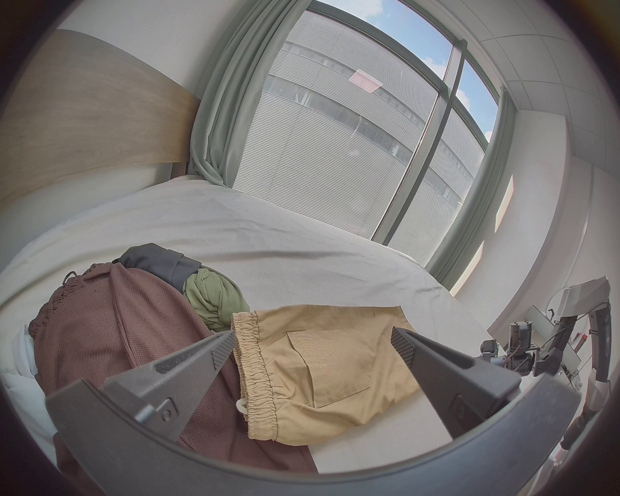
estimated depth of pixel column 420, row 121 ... 1057 millimetres.
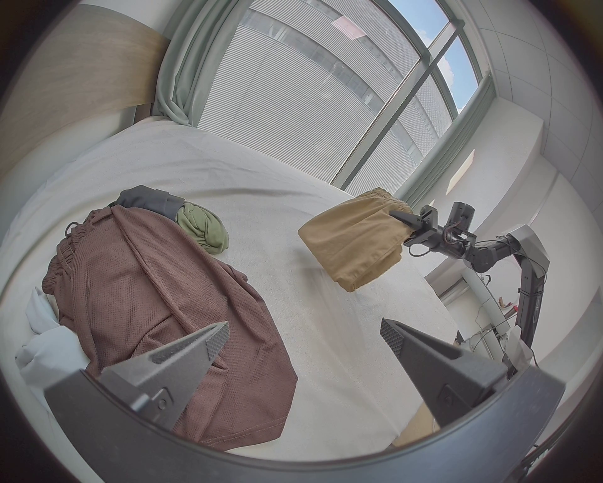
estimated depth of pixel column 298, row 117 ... 1035 millimetres.
